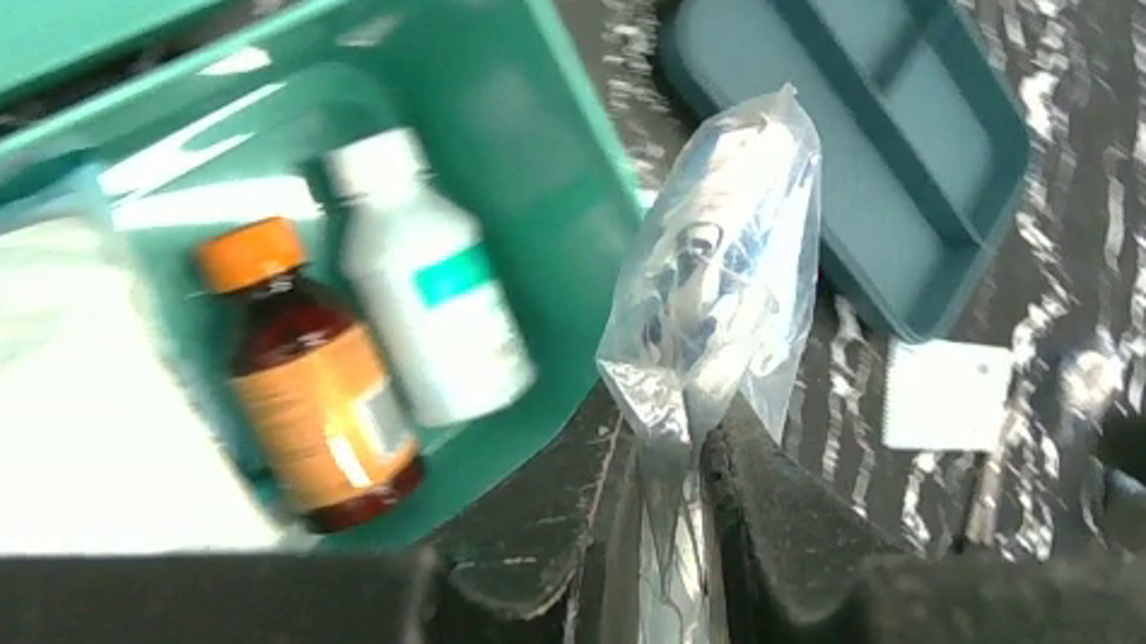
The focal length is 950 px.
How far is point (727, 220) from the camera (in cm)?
14.3
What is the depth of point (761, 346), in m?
0.145
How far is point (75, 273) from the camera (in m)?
0.245
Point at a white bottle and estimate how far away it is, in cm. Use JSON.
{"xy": [416, 254], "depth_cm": 30.8}
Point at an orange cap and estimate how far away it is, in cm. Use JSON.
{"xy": [259, 252], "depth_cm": 28.6}
